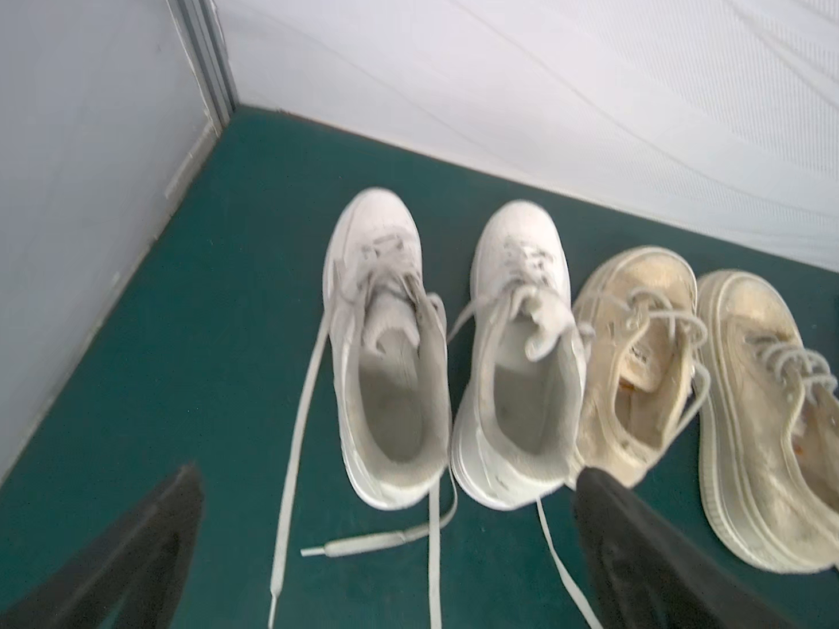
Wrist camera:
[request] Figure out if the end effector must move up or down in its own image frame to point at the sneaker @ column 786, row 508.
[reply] down
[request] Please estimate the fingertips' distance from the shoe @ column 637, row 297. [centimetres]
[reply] 32.6 centimetres
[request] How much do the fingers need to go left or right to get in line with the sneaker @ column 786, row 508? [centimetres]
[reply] right by 28.0 centimetres
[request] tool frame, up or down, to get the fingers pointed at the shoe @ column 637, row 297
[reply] down
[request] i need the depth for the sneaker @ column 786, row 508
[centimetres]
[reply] 27.1 centimetres
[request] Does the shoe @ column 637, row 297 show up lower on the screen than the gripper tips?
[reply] no
